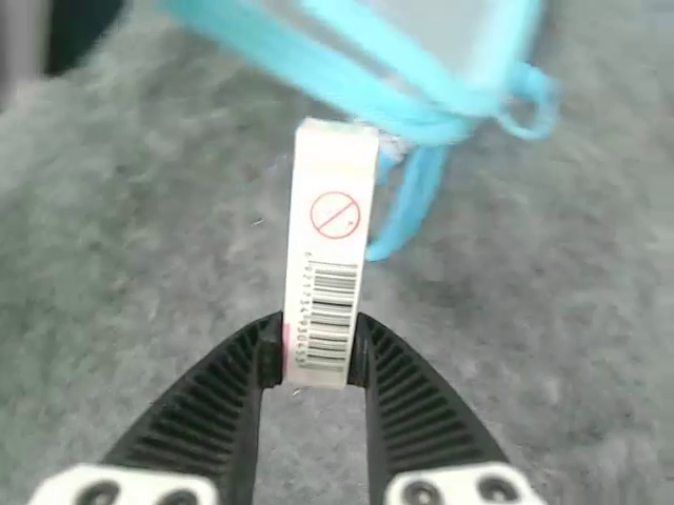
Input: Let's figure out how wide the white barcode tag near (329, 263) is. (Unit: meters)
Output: 0.017 meters
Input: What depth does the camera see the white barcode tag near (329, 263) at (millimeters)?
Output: 109 millimeters
